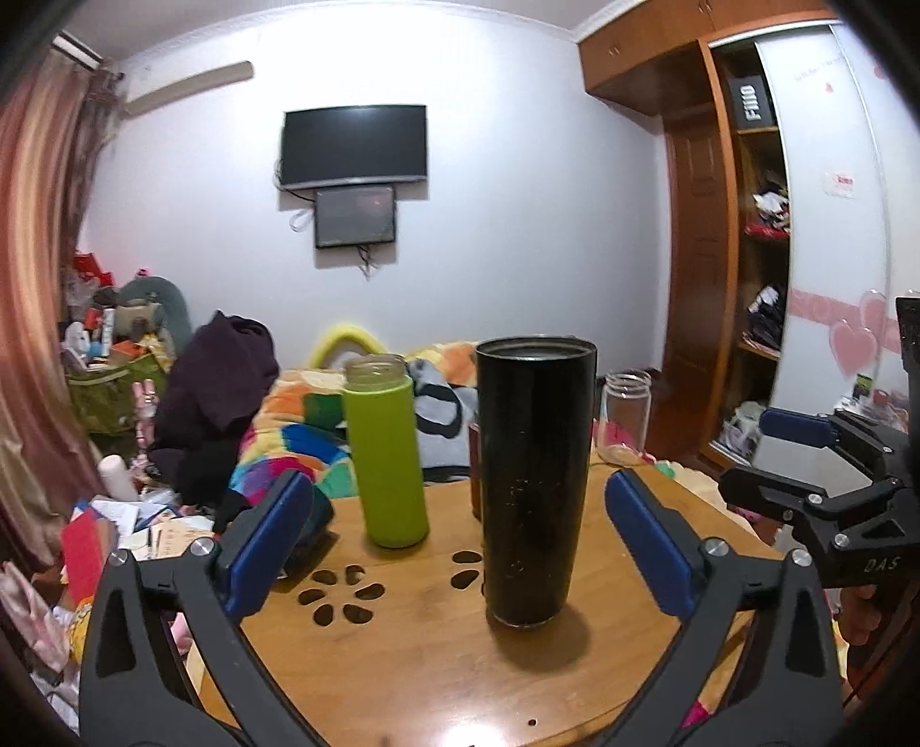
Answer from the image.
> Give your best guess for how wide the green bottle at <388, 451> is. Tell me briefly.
Just about 6.1 cm.
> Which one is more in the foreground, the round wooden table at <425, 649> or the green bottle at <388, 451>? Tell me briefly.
Looks like the round wooden table.
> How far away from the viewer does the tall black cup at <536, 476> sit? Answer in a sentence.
The camera is 16.8 cm from the tall black cup at <536, 476>.
